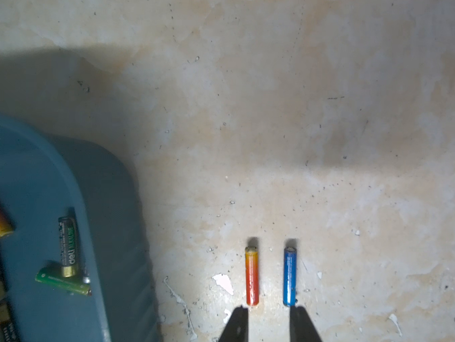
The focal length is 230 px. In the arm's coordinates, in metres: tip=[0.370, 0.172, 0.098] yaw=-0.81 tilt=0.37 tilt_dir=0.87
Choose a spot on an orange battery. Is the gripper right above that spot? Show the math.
Orange battery: pixel (252, 277)
Where the gripper would land: (263, 249)
Error right in the image: about -0.007 m
Error up in the image: about -0.018 m
Image right, in the arm's axes = (cos(yaw), sin(yaw)) = (cos(-0.81), sin(-0.81)) = (0.689, -0.724)
Image up, in the arm's axes = (-sin(yaw), cos(yaw)) = (0.724, 0.689)
Move = error right * image right + error up * image up = -0.007 * (0.689, -0.724) + (-0.018) * (0.724, 0.689) = (-0.018, -0.007) m
Target = tip + move = (0.370, 0.172) + (-0.018, -0.007) = (0.352, 0.165) m
Length of the move = sqrt((-0.018)^2 + (-0.007)^2) = 0.019 m
Lined up (within 0.02 m)? 0.019 < 0.02, so yes
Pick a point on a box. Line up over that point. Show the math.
Box: pixel (118, 237)
Where the gripper would land: (263, 249)
Error right in the image: about -0.088 m
Error up in the image: about 0.019 m
Image right, in the arm's axes = (cos(yaw), sin(yaw)) = (cos(-0.81), sin(-0.81)) = (0.689, -0.724)
Image up, in the arm's axes = (-sin(yaw), cos(yaw)) = (0.724, 0.689)
Move = error right * image right + error up * image up = -0.088 * (0.689, -0.724) + 0.019 * (0.724, 0.689) = (-0.047, 0.077) m
Target = tip + move = (0.370, 0.172) + (-0.047, 0.077) = (0.323, 0.249) m
Length of the move = sqrt((-0.047)^2 + 0.077^2) = 0.090 m
Lined up before the move (within 0.02 m)? 0.090 >= 0.02, so no
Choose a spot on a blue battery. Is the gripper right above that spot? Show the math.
Blue battery: pixel (290, 277)
Where the gripper would land: (263, 249)
Error right in the image: about 0.021 m
Error up in the image: about -0.017 m
Image right, in the arm's axes = (cos(yaw), sin(yaw)) = (cos(-0.81), sin(-0.81)) = (0.689, -0.724)
Image up, in the arm's axes = (-sin(yaw), cos(yaw)) = (0.724, 0.689)
Move = error right * image right + error up * image up = 0.021 * (0.689, -0.724) + (-0.017) * (0.724, 0.689) = (0.002, -0.027) m
Target = tip + move = (0.370, 0.172) + (0.002, -0.027) = (0.372, 0.145) m
Length of the move = sqrt(0.002^2 + (-0.027)^2) = 0.027 m
Lined up (within 0.02 m)? 0.027 >= 0.02, so no
